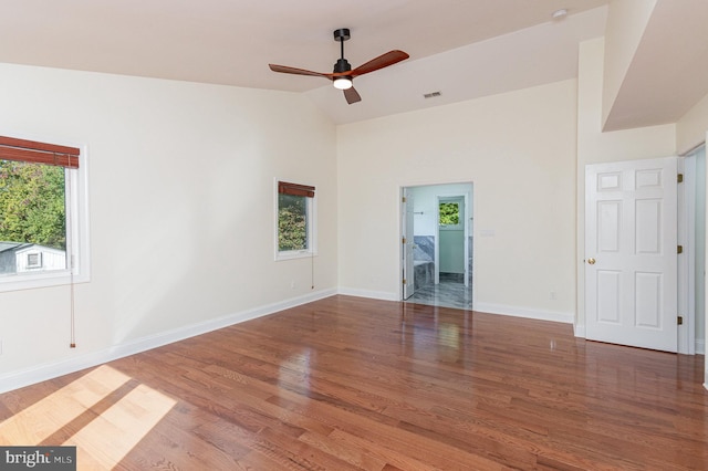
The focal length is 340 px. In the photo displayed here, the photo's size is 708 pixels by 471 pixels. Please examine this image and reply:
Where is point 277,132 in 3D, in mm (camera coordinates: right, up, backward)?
(-1185, 1594, -5293)

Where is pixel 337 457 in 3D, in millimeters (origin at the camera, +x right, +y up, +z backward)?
(-92, -1271, -1969)

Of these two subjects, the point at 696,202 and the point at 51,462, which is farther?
the point at 696,202

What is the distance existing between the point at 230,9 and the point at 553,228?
455cm

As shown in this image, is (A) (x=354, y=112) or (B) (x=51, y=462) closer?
(B) (x=51, y=462)

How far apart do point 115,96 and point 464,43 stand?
12.5 ft

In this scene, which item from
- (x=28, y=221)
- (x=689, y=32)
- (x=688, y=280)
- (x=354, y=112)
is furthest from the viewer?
(x=354, y=112)

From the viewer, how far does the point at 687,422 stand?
2.28 metres

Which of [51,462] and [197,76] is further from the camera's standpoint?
[197,76]

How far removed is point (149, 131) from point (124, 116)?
0.89 feet

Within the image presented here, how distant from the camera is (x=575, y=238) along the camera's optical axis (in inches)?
171

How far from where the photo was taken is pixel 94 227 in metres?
3.31

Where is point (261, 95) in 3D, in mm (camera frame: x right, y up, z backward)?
(-1339, 2029, -4980)

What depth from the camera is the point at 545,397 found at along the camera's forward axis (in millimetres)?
2627

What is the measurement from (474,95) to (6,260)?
5693 mm

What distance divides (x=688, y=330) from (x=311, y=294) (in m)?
4.83

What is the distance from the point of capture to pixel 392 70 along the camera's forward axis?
4844mm

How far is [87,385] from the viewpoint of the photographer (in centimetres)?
290

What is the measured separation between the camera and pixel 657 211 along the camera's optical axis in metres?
3.60

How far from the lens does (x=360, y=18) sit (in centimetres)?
306

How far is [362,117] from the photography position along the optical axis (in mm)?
6207

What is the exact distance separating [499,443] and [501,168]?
3.97 metres

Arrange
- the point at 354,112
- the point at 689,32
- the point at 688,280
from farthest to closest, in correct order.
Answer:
1. the point at 354,112
2. the point at 688,280
3. the point at 689,32
